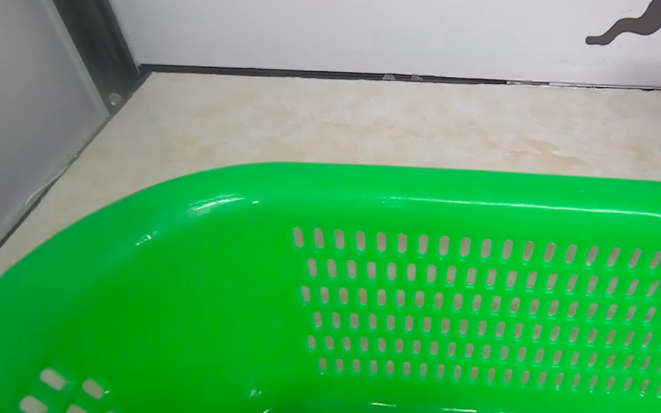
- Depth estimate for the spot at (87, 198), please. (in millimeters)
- 312 millimeters.
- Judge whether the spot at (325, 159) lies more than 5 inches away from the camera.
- Yes.
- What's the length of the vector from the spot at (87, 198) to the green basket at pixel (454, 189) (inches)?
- 10.3 inches.
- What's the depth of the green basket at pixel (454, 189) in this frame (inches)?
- 5.4 inches.
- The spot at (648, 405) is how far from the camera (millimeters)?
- 151 millimeters.
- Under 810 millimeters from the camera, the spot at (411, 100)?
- Yes.
